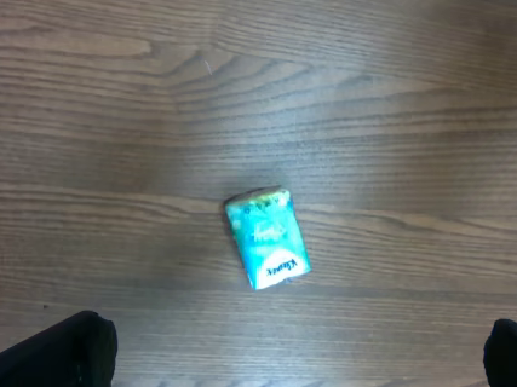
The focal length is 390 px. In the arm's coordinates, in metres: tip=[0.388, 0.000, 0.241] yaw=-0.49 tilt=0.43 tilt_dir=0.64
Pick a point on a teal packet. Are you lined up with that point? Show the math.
Teal packet: at (262, 214)
Where the gripper would land: (244, 220)
Gap right in the image ≈ 0.014 m
Gap up in the image ≈ 0.005 m
Image right, in the arm's axes = (cos(yaw), sin(yaw)) = (cos(-0.49), sin(-0.49)) = (0.882, -0.471)
Image up, in the arm's axes = (-sin(yaw), cos(yaw)) = (0.471, 0.882)
Move = gap right × image right + gap up × image up = 0.014 × (0.882, -0.471) + 0.005 × (0.471, 0.882) = (0.015, -0.002) m
New position = tip + move = (0.388, 0.000) + (0.015, -0.002) = (0.403, -0.002) m
Distance to move = √(0.015² + (-0.002)²) = 0.015 m
Lined up (within 0.02 m)? 0.015 < 0.02, so yes
